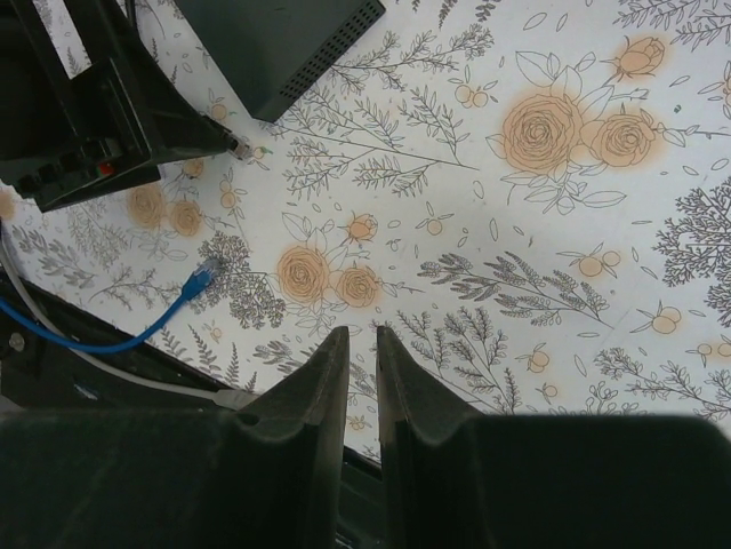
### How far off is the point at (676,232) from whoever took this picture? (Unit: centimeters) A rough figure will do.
about 23cm

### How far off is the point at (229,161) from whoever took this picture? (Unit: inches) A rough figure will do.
about 12in

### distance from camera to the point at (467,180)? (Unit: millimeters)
about 259mm

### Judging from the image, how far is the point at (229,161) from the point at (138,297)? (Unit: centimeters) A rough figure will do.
about 14cm

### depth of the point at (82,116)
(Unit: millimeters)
about 215mm

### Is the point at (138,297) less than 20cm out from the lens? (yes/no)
no

